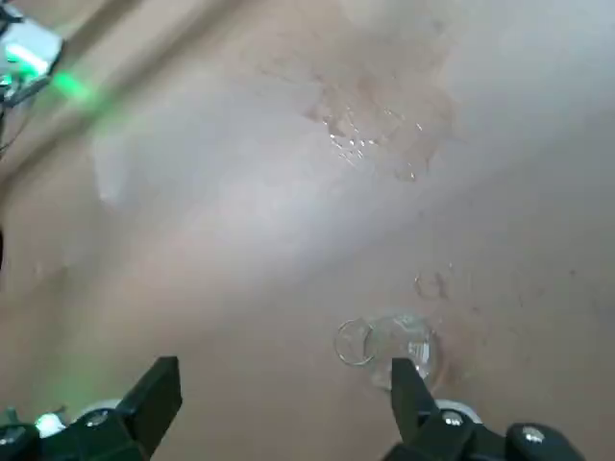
<question>The flask at (393, 346) to the point at (206, 330), how far?
A. 69 mm
B. 267 mm
C. 135 mm</question>
<answer>B. 267 mm</answer>
<question>The flask at (393, 346) — depth?
A. 231 mm
B. 413 mm</question>
<answer>B. 413 mm</answer>
<question>Figure out the depth difference between the point at (206, 330) and the closer point at (541, 236)
A. 144 mm
B. 288 mm
C. 579 mm</question>
<answer>A. 144 mm</answer>
<question>What depth does the camera see the point at (80, 69) at?
A. 945 mm
B. 162 mm
C. 291 mm
D. 525 mm</question>
<answer>A. 945 mm</answer>
